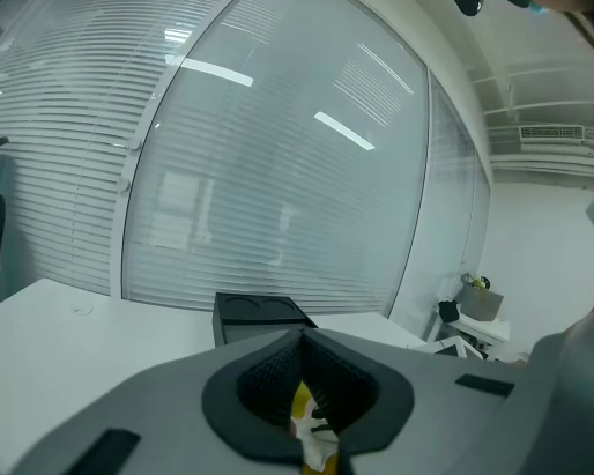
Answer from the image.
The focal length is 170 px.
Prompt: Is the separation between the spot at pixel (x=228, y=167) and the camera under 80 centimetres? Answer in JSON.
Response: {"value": true}

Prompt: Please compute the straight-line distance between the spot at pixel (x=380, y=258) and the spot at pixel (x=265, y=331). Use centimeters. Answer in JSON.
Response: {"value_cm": 56.0}

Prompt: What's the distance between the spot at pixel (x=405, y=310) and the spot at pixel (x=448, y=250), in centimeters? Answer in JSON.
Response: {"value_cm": 60.7}

